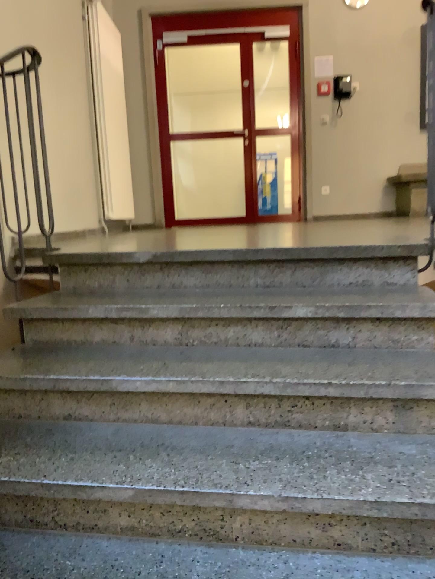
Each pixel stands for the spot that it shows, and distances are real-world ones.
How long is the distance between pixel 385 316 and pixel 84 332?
113 cm

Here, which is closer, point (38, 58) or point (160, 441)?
point (160, 441)

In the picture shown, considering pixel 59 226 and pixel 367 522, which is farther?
pixel 59 226

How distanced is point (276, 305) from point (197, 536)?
0.77 meters

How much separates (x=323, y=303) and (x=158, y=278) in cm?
72

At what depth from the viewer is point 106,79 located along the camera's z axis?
4531mm

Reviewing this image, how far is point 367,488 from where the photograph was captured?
114 cm

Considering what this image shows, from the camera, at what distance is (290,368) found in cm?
152

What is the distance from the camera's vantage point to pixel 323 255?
78.2 inches

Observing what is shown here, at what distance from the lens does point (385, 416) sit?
54.8 inches

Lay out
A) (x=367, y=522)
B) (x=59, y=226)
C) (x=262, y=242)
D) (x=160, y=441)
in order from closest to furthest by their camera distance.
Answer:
(x=367, y=522) → (x=160, y=441) → (x=262, y=242) → (x=59, y=226)

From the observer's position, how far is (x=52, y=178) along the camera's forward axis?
344 centimetres

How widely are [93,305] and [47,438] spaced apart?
0.56 m

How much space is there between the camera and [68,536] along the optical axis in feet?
4.18

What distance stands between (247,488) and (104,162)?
390 centimetres

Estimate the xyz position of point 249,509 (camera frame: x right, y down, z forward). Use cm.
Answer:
(8, 55, 118)

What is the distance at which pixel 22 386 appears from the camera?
163cm

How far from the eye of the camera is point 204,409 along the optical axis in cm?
150

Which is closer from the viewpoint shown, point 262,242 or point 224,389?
point 224,389

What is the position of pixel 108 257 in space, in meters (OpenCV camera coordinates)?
(-0.49, -0.12, 2.21)

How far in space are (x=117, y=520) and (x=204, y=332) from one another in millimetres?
713

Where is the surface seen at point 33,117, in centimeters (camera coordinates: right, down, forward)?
(-83, -76, 222)

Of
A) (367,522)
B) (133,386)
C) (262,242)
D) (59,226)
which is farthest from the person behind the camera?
(59,226)
